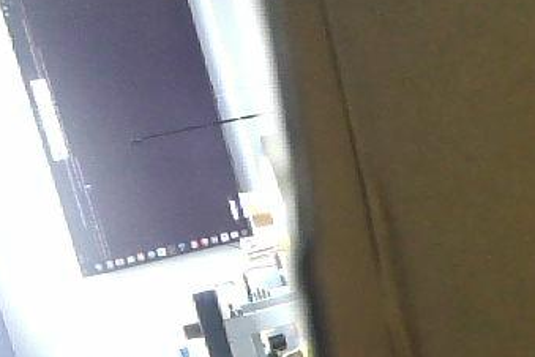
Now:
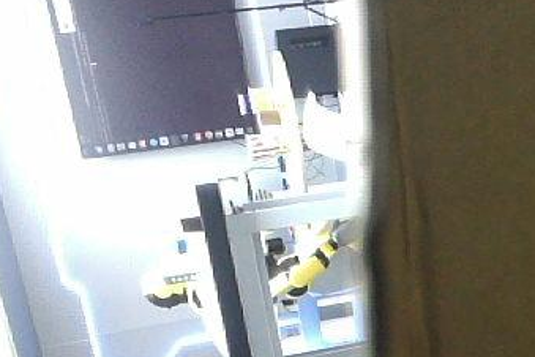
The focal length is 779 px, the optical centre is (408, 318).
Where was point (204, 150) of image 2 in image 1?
[201, 257]
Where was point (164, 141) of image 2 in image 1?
[162, 252]
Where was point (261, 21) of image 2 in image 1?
[246, 130]
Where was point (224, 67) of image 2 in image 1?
[215, 176]
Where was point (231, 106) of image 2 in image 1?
[224, 212]
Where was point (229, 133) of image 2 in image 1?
[224, 238]
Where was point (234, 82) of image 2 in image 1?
[225, 190]
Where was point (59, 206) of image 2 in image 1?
[62, 326]
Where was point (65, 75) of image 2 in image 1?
[61, 199]
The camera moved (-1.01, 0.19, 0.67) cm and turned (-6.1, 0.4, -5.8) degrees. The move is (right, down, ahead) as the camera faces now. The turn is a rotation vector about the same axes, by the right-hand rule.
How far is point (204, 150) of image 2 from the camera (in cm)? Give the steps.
Same point in image 1: (201, 257)
Lens distortion: small
Corrected for the turn = (201, 257) rotated by (6.1, -0.4, 5.8) degrees = (203, 151)
Disparity in x = 203 - 204 = -1 px, too small to triangulate
Estimated depth ~ 584.5 cm
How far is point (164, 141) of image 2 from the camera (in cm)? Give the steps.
Same point in image 1: (162, 252)
Lens distortion: small
Corrected for the turn = (162, 252) rotated by (6.1, -0.4, 5.8) degrees = (164, 142)
Disparity in y = 142 - 141 = 1 px, too small to triangulate
Estimated depth ~ 576.2 cm
